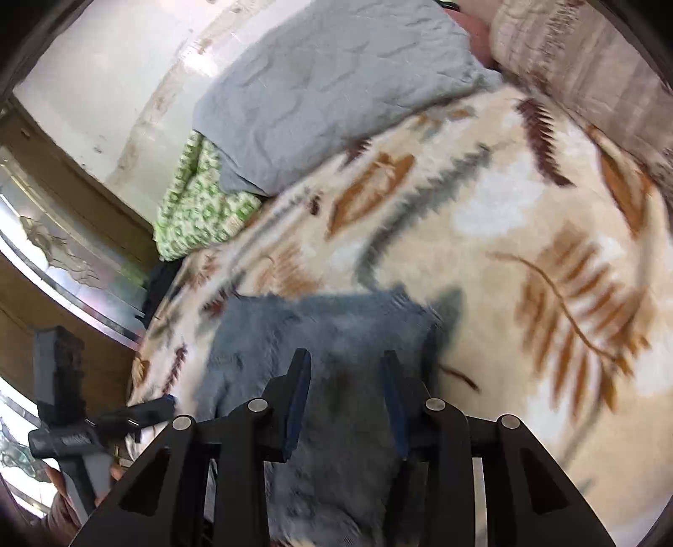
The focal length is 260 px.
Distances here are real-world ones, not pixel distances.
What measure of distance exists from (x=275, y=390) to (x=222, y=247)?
600mm

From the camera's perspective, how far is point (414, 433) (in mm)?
70

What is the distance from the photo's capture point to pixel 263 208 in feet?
1.916

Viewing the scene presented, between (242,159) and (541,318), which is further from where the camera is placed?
(242,159)

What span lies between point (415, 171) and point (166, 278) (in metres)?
0.771

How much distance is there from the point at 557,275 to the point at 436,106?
40.1cm

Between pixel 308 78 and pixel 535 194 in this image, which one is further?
pixel 308 78

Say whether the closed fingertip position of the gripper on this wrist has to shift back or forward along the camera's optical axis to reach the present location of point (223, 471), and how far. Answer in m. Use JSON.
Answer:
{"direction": "back", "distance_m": 0.081}

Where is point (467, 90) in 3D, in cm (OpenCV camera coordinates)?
(23.1, -36.2, 32.8)

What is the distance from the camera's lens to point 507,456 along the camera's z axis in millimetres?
50

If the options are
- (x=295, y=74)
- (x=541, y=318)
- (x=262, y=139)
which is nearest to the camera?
(x=541, y=318)

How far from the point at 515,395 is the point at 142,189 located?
144.4 cm

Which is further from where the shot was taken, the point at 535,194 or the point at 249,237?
the point at 249,237

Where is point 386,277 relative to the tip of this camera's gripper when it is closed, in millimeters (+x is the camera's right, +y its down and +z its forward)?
(44, -48, 123)

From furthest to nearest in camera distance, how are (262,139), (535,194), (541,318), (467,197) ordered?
(262,139), (467,197), (535,194), (541,318)

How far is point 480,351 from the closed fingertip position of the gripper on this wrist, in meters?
0.104

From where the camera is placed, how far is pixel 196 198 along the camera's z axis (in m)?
0.571

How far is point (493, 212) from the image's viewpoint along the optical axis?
8.43 inches

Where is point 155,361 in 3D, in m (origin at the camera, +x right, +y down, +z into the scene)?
(-0.481, 0.188, 0.527)

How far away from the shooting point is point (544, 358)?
0.128 metres

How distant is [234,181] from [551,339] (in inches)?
24.38

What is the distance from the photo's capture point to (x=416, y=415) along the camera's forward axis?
0.249ft

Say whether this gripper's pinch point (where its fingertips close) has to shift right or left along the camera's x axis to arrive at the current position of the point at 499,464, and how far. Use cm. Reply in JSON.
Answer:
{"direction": "right", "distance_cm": 4.5}

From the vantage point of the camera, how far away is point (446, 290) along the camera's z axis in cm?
20.6

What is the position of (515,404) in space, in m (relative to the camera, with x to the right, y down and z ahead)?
(0.112, 0.075, 0.126)

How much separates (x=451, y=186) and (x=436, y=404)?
0.868 ft

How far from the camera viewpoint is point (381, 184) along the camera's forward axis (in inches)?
13.66
